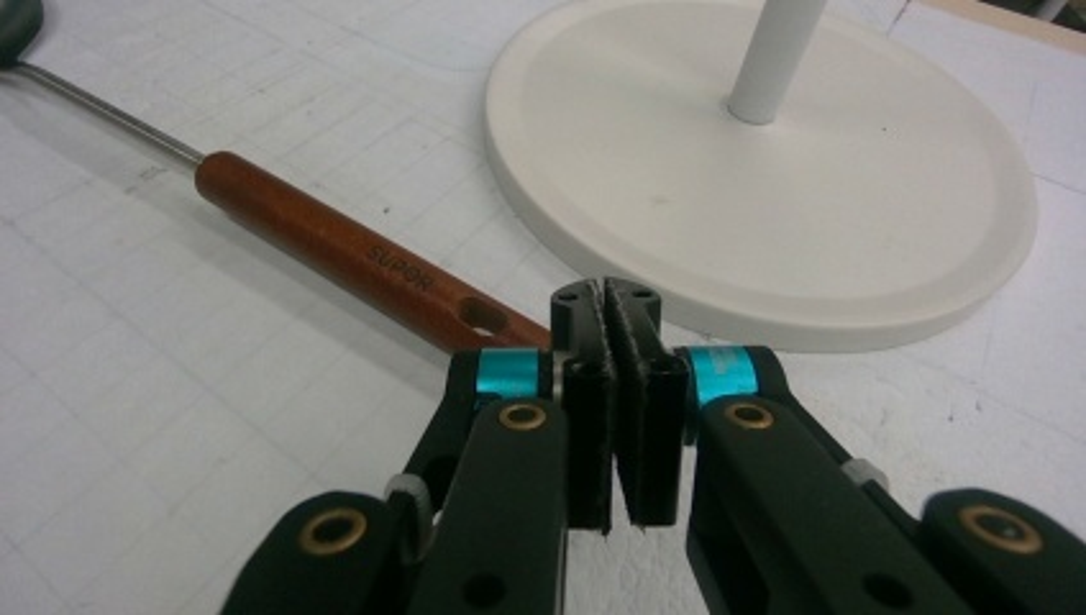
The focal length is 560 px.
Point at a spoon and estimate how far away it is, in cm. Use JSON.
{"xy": [446, 311], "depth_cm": 14.5}
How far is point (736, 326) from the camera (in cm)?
15.8
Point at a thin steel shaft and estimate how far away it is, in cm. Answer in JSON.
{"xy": [39, 75], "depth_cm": 21.6}
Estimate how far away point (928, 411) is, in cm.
15.3
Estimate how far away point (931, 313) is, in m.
0.160
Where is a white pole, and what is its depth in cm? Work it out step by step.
Location: (756, 73)
Opposite edges: (752, 46), (797, 66)
Apparent span = √((797 - 752)² + (66 - 46)²) = 49 px
Real span ≈ 1.7 cm
Distance from the camera = focal length × real span / apparent span = 560 × 1.7 / 49 = 19.4 cm
